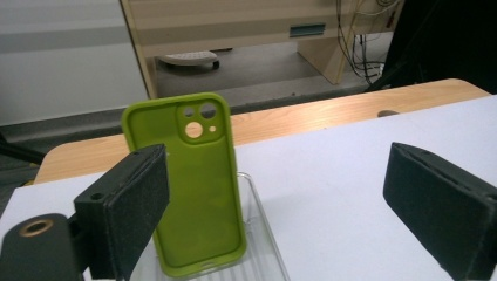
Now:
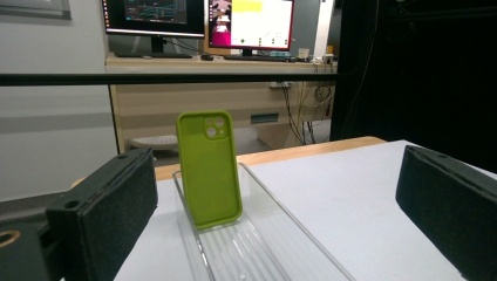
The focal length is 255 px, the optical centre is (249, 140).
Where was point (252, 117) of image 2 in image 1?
[292, 29]
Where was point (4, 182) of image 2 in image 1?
[36, 101]
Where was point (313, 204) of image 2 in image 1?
[359, 226]
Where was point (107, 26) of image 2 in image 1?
out of view
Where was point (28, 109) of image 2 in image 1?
[35, 23]
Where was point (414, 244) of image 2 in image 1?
out of view
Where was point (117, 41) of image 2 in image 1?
out of view
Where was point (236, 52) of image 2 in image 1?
out of view
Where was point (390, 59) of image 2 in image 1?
out of view
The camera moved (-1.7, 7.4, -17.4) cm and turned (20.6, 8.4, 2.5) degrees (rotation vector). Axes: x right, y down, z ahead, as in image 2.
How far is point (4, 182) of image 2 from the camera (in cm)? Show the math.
Match in image 1: (36, 101)
Lens distortion: small
Without the rotation = (36, 101) rotated by (-20.6, -8.4, -2.5) degrees = (-41, 207)
Parallax in x = -41 - 4 = -45 px
Pixels from centre = -41 - 249 = -290 px
Depth = (focal length * move right - pixels from centre * move ahead) / parallax = (255 * (-1.7) - (-290) * (-17.4)) / (-45) = (-433.5 - 5046) / (-45) = -5479.5 / (-45) = 121.8 cm
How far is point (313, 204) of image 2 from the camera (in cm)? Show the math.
Match in image 1: (359, 226)
Lens distortion: small
Without the rotation = (359, 226) rotated by (-20.6, -8.4, -2.5) degrees = (341, 333)
Parallax in y = 333 - 204 = 129 px
Pixels from centre = 333 - 140 = 193 px
Depth = (focal length * move down - pixels from centre * move ahead) / parallax = (255 * 7.4 - 193 * (-17.4)) / 129 = (1887 - (-3358.2)) / 129 = 5245.2 / 129 = 40.7 cm
